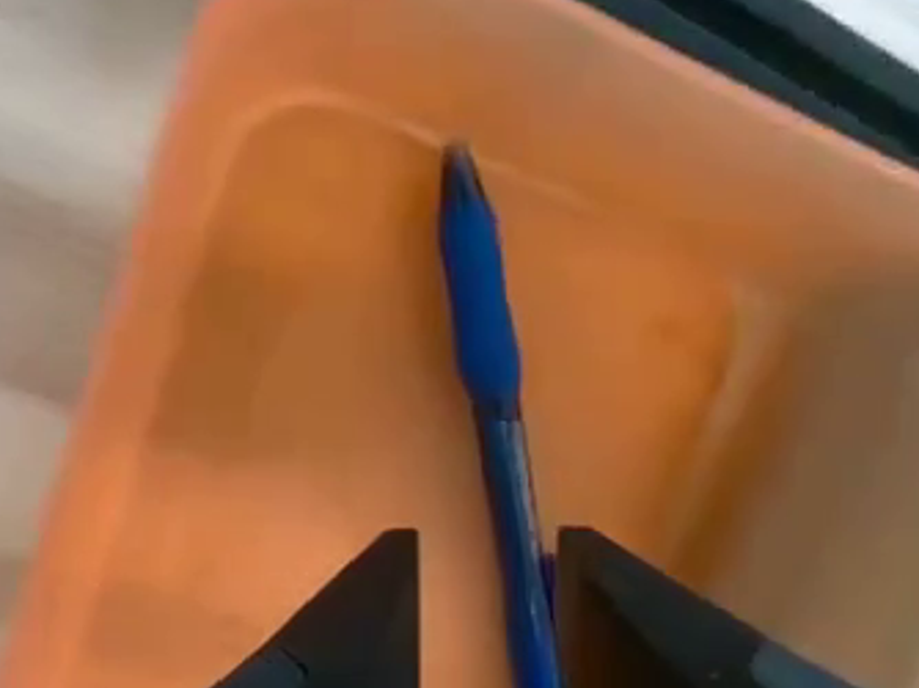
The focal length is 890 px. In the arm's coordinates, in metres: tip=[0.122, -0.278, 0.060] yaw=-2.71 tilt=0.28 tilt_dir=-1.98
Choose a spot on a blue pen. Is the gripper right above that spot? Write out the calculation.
Blue pen: at (485, 339)
Where the gripper would land: (398, 448)
Error right in the picture ≈ 0.015 m
Error up in the picture ≈ 0.021 m
Picture right, in the arm's axes = (cos(yaw), sin(yaw)) = (cos(-2.71), sin(-2.71)) = (-0.908, -0.418)
Picture up, in the arm's axes = (-sin(yaw), cos(yaw)) = (0.418, -0.908)
Move = error right × picture right + error up × picture up = 0.015 × (-0.908, -0.418) + 0.021 × (0.418, -0.908) = (-0.005, -0.025) m
New position = tip + move = (0.122, -0.278) + (-0.005, -0.025) = (0.117, -0.303) m
Length of the move = √((-0.005)² + (-0.025)²) = 0.025 m
Lined up (within 0.02 m)? 0.025 ≥ 0.02, so no
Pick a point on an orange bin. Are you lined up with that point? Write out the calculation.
Orange bin: at (802, 326)
Where the gripper would land: (398, 448)
Error right in the picture ≈ 0.082 m
Error up in the picture ≈ 0.023 m
Picture right, in the arm's axes = (cos(yaw), sin(yaw)) = (cos(-2.71), sin(-2.71)) = (-0.908, -0.418)
Picture up, in the arm's axes = (-sin(yaw), cos(yaw)) = (0.418, -0.908)
Move = error right × picture right + error up × picture up = 0.082 × (-0.908, -0.418) + 0.023 × (0.418, -0.908) = (-0.065, -0.055) m
New position = tip + move = (0.122, -0.278) + (-0.065, -0.055) = (0.057, -0.333) m
Length of the move = √((-0.065)² + (-0.055)²) = 0.085 m
Lined up (within 0.02 m)? 0.085 ≥ 0.02, so no
